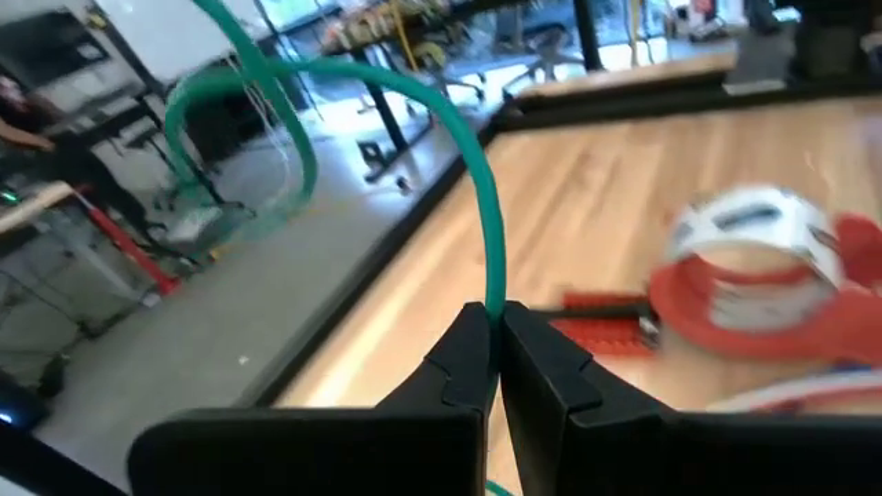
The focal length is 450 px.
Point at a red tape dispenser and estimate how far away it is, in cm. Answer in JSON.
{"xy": [794, 312], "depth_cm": 23.7}
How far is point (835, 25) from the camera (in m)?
0.40
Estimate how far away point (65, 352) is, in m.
2.56
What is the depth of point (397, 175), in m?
2.87
